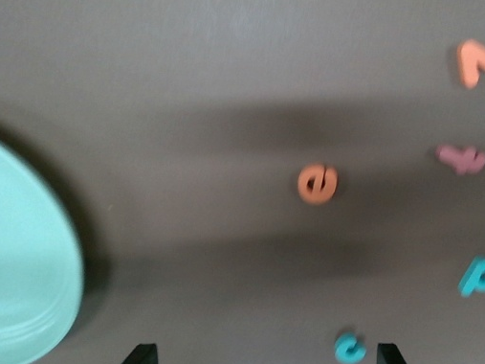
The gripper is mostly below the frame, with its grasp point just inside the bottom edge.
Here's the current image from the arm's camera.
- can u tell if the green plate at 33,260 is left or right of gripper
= left
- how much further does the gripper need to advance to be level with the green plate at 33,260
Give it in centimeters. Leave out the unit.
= 9.5
